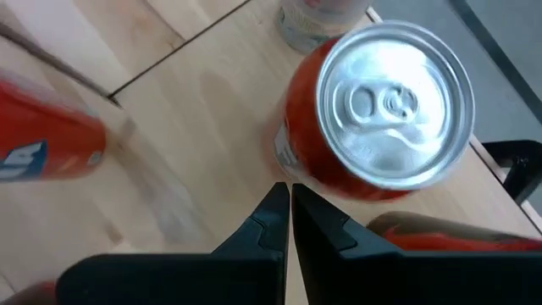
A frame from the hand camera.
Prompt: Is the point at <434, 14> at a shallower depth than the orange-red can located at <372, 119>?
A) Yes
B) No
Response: B

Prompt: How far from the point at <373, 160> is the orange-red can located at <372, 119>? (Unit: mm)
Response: 17mm

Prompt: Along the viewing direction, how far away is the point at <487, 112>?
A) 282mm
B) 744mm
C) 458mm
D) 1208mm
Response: D

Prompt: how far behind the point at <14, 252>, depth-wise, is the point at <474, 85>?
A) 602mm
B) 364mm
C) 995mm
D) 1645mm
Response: C

